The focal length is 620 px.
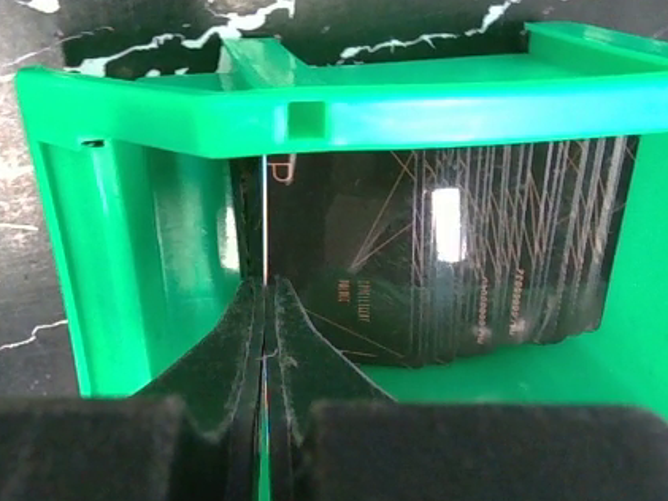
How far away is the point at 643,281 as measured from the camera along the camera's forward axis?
20.3 cm

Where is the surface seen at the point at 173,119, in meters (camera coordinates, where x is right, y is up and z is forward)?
(-0.028, 0.023, 0.107)

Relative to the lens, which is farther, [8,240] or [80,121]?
[8,240]

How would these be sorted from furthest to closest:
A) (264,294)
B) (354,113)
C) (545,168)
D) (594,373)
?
(594,373) → (545,168) → (264,294) → (354,113)

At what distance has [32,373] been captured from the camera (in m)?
0.198

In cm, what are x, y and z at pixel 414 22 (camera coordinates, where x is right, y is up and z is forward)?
(2.3, 6.6, 18.0)

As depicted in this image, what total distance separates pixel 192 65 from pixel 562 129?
101 millimetres

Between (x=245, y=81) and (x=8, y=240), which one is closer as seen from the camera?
(x=245, y=81)

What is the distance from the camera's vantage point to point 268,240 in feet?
0.625

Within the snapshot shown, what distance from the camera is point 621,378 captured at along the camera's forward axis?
214mm

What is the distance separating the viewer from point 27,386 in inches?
7.87

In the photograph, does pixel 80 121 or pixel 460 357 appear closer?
pixel 80 121

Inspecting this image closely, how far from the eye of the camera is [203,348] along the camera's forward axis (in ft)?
0.322

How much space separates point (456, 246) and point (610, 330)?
2.43 inches

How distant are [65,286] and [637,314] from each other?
0.172 metres

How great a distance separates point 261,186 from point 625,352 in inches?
5.13

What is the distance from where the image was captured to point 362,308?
20.9 centimetres

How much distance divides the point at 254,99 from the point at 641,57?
86 millimetres

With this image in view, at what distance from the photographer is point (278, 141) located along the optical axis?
10.6 centimetres

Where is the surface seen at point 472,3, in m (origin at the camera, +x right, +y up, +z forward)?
(0.040, 0.072, 0.182)

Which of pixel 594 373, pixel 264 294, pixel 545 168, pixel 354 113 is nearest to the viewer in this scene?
pixel 354 113

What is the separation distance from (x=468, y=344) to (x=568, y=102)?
0.127 m

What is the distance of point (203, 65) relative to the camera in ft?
0.555
